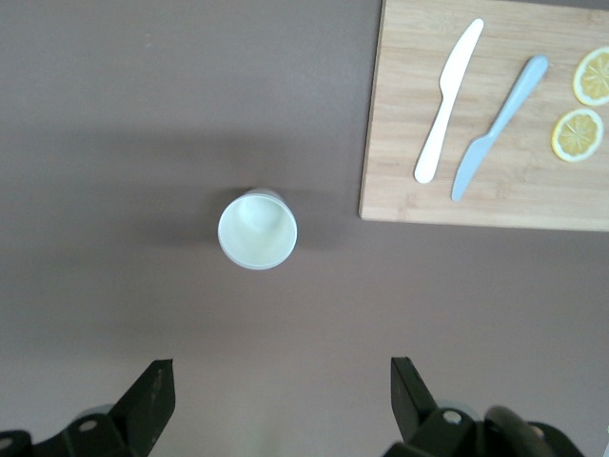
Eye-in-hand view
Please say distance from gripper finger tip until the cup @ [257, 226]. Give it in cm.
27.8 cm
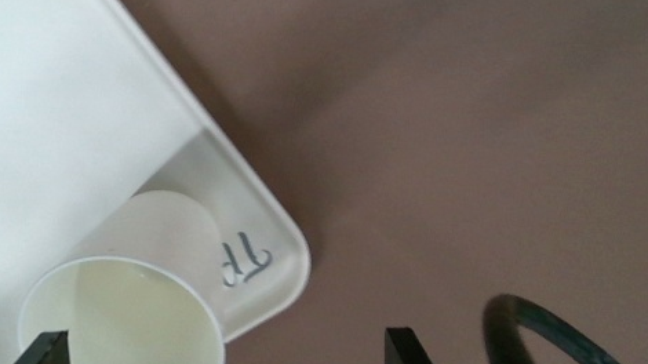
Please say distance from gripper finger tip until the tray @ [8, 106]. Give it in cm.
16.0 cm
